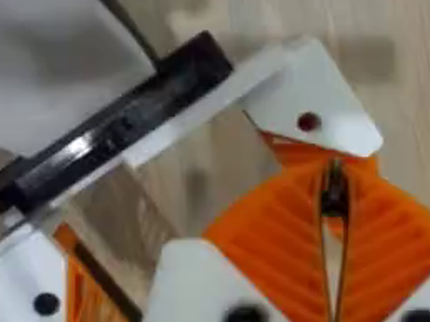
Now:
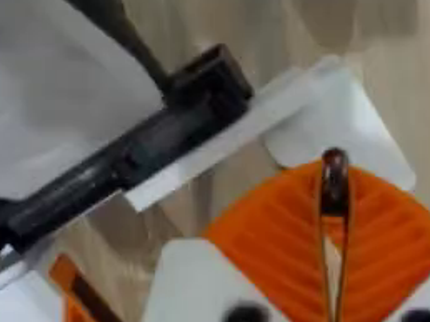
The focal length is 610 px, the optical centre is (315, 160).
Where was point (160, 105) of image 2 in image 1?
[150, 70]
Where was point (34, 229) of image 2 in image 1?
[40, 189]
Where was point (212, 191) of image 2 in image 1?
[207, 189]
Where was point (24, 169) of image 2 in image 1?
[30, 124]
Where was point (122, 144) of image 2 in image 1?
[118, 107]
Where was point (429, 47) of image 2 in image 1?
[400, 47]
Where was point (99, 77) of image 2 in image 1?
[99, 38]
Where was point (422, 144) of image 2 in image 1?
[398, 138]
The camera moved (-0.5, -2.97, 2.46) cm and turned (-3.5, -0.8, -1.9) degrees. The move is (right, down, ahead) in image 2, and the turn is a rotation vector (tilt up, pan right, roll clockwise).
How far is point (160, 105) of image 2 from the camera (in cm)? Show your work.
Match in image 1: (150, 70)
Lens distortion: small
Without the rotation = (150, 70) rotated by (3.5, 0.8, 1.9) degrees = (161, 27)
Parallax in y = 27 - 105 = -78 px
Pixels from centre = 27 - 160 = -133 px
Depth = (focal length · move down - pixels from centre · move ahead) / parallax = (610 · (-2.97) - (-133) · 2.46) / (-78) = (-1811.7 - (-327.18)) / (-78) = -1484.52 / (-78) = 19.0 cm
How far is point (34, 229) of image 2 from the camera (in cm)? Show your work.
Match in image 1: (40, 189)
Lens distortion: small
Without the rotation = (40, 189) rotated by (3.5, 0.8, 1.9) degrees = (50, 143)
Parallax in y = 143 - 229 = -86 px
Pixels from centre = 143 - 160 = -17 px
Depth = (focal length · move down - pixels from centre · move ahead) / parallax = (610 · (-2.97) - (-17) · 2.46) / (-86) = (-1811.7 - (-41.82)) / (-86) = -1769.88 / (-86) = 20.6 cm
